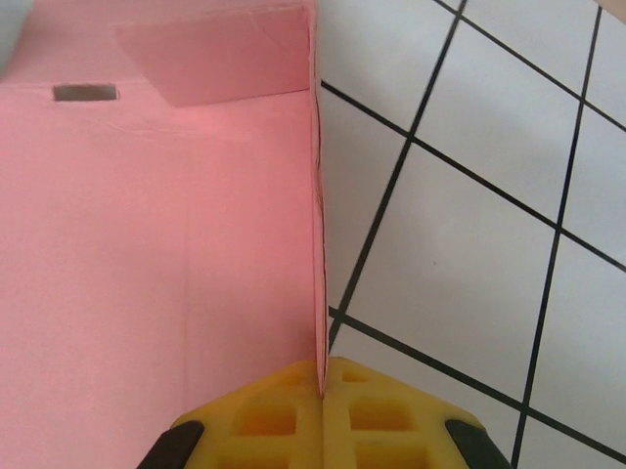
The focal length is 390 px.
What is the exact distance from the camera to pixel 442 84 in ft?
0.707

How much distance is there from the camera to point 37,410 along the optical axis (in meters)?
0.112

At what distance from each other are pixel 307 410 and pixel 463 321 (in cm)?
13.4

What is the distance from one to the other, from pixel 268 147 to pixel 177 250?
43mm

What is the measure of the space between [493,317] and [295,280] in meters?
0.120

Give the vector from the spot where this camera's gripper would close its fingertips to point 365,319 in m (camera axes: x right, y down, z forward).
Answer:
(0.020, 0.000, 0.072)

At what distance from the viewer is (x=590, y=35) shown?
0.272 meters

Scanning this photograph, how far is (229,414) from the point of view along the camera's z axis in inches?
2.61

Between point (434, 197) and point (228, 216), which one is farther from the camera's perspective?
point (434, 197)

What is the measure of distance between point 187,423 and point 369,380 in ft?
0.115

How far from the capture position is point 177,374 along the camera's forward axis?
4.43 inches

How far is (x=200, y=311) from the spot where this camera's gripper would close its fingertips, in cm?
4.3

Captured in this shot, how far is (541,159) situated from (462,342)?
0.406 ft

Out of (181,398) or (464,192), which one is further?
(464,192)

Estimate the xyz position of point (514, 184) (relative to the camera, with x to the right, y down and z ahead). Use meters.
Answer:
(0.111, -0.030, 0.213)

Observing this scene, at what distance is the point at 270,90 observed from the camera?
0.125m

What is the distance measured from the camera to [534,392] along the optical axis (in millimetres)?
182

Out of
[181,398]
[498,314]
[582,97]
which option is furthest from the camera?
[582,97]

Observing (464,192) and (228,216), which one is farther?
(464,192)

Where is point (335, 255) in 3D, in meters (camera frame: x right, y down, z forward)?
(0.010, 0.007, 0.169)

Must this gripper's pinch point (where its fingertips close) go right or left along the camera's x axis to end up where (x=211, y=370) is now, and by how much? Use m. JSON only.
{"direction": "left", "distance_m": 0.032}

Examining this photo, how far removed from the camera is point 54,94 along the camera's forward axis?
128 millimetres

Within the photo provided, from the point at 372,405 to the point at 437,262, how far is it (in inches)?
4.93

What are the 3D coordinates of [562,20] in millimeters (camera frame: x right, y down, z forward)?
(174, -152, 266)

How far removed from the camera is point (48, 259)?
0.117m

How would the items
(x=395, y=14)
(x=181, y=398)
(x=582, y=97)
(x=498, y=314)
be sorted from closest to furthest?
(x=181, y=398)
(x=498, y=314)
(x=395, y=14)
(x=582, y=97)

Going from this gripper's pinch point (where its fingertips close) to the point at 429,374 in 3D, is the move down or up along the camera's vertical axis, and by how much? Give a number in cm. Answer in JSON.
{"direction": "down", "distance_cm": 2.5}
